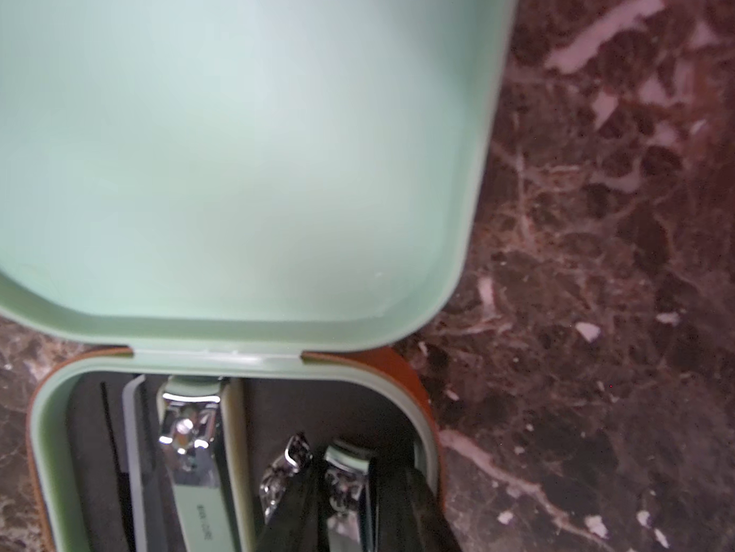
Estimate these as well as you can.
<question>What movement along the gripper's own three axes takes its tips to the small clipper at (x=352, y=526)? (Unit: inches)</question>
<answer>Left: 0.0 inches, then down: 0.3 inches, then back: 0.2 inches</answer>
